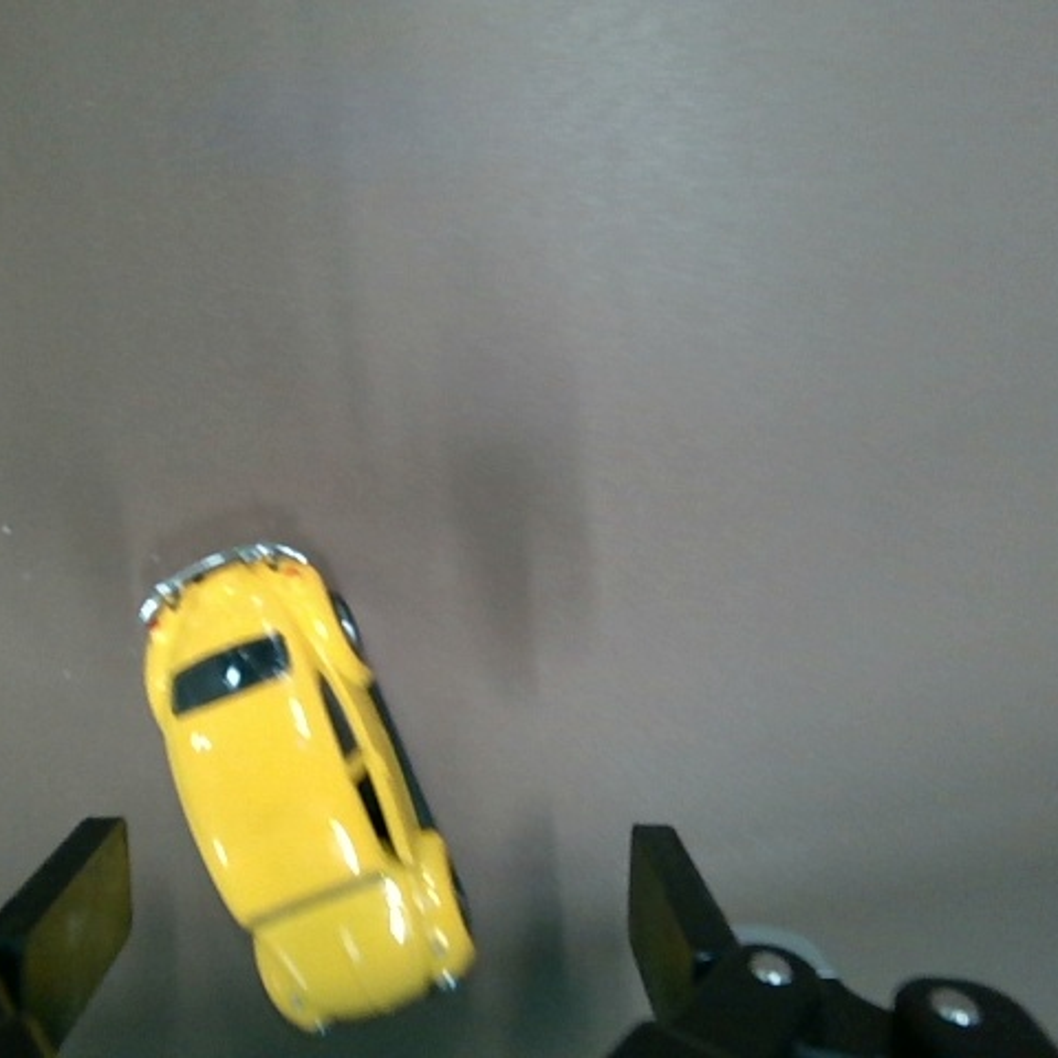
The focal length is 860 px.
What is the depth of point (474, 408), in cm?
19.9
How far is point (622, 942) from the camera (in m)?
0.205
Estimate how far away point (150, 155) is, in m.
0.198
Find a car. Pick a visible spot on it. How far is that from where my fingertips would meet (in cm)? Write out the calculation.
Where the fingertips would meet: at (387, 842), depth ≈ 16.4 cm
Car: at (322, 849), depth ≈ 17.6 cm
Ahead = object depth − fingertip depth = 17.6 − 16.4 = 1.2 cm
Right of the fingertips ≈ -1.4 cm
Down from the fingertips ≈ 0.6 cm
Distance = √(ahead² + right² + down²) = √(1.2² + (-1.4)² + 0.6²) = 1.9 cm
